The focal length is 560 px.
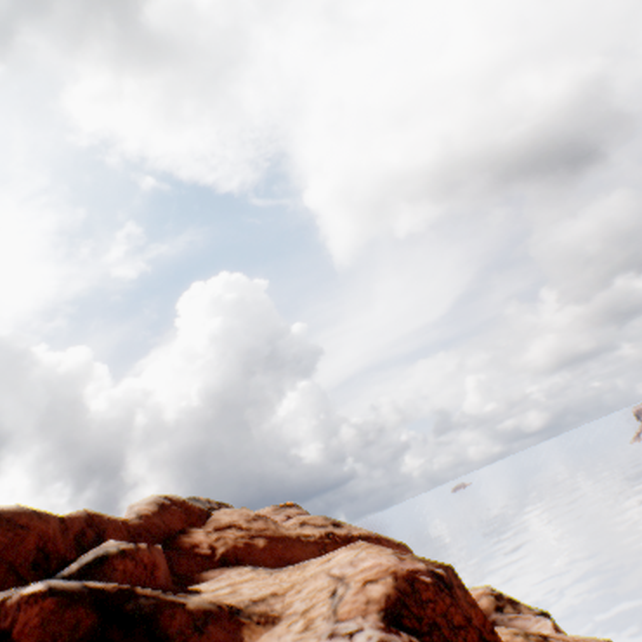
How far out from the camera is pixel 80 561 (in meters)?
22.2

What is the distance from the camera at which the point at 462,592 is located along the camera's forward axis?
81.4 ft

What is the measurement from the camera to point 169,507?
34.4 m

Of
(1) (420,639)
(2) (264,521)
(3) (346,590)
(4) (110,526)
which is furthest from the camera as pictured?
(2) (264,521)

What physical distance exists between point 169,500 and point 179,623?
15874mm

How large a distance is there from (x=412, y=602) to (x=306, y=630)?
3.98 metres

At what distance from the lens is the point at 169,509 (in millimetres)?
34294

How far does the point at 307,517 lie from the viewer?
138 feet

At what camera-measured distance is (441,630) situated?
67.2 feet

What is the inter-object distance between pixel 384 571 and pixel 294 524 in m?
18.3

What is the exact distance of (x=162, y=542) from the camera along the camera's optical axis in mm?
31378

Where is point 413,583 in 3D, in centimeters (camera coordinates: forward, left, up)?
(2214, -330, -1019)

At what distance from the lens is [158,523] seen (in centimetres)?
3219

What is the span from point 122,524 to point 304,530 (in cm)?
1290

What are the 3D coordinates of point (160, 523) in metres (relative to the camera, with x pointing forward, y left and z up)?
(32.29, 9.64, -12.11)

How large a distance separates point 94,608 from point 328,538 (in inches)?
800

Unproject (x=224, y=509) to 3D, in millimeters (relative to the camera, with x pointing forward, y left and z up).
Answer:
(38535, 6986, -13344)

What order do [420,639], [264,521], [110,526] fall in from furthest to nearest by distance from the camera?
[264,521] > [110,526] > [420,639]

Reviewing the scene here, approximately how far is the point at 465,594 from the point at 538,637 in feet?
29.9

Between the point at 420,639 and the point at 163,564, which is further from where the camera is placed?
the point at 163,564

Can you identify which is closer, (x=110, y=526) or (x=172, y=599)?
(x=172, y=599)

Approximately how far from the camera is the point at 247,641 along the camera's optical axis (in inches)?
797
